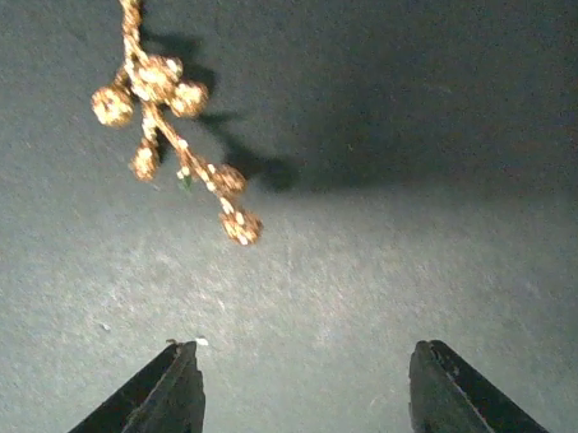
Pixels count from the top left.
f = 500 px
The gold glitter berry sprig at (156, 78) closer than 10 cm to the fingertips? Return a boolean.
True
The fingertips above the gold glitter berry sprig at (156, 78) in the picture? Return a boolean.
False
